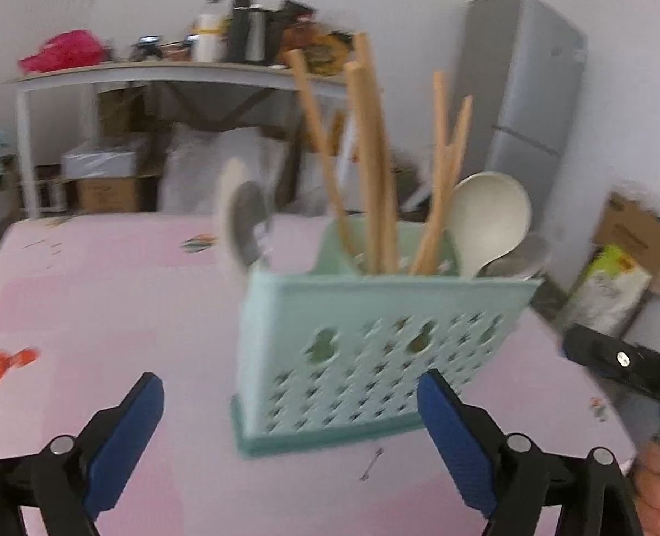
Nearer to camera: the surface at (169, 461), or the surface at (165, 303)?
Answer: the surface at (169, 461)
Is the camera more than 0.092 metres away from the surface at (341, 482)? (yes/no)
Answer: yes
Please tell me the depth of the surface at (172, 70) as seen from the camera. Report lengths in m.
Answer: 0.741 metres
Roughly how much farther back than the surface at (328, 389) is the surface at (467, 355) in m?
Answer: 0.034 metres
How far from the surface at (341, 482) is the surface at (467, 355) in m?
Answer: 0.122 metres
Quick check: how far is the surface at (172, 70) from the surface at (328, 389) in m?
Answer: 0.932 metres
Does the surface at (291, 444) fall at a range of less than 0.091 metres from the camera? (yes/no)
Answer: no
